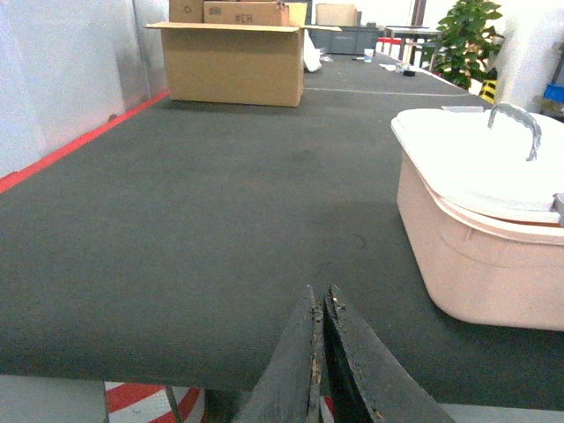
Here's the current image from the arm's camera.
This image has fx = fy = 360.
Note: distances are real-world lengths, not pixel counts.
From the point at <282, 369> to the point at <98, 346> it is 14.8 inches.
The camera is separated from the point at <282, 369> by 2.7 inches.
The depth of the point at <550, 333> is 15.0 inches.
